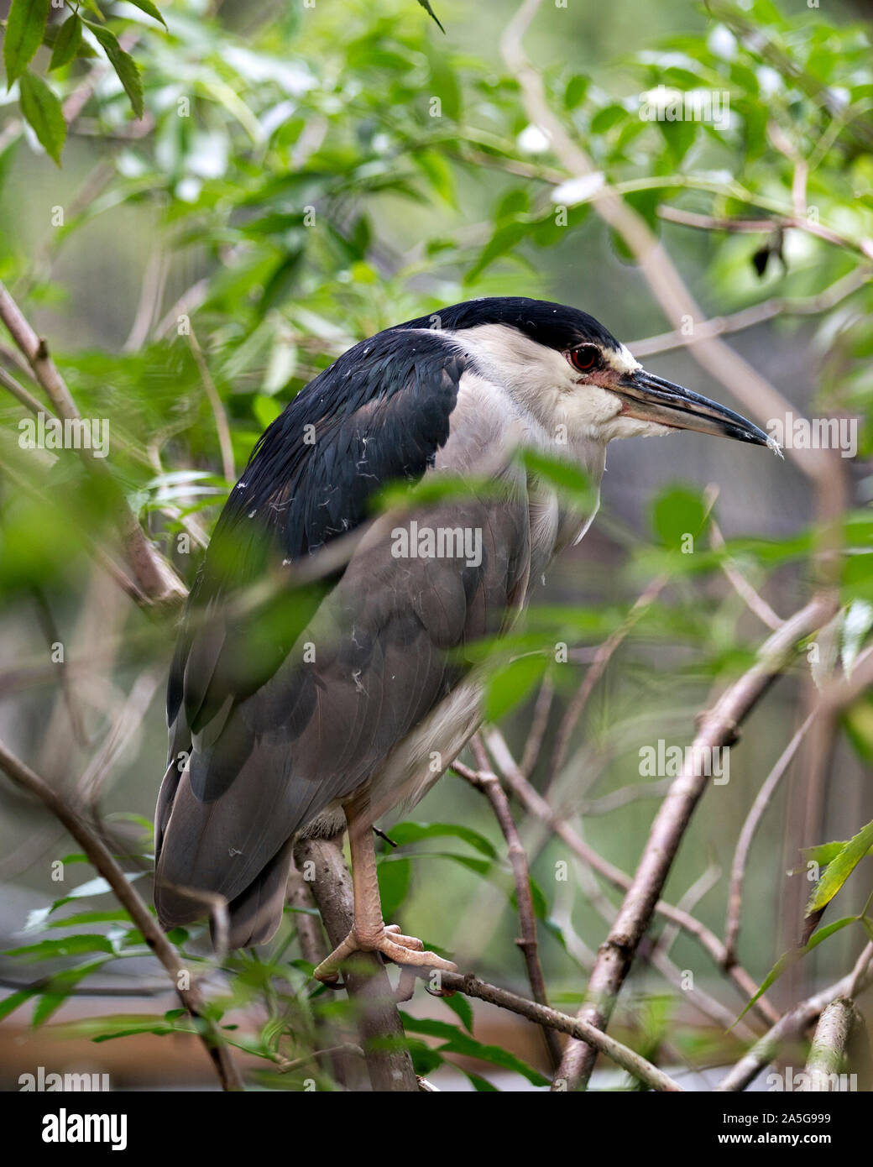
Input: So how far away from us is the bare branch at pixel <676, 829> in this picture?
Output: About 804 mm.
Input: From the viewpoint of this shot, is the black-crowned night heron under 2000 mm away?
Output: Yes.
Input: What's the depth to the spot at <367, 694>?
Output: About 851 mm.
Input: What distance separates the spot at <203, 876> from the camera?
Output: About 799 mm.
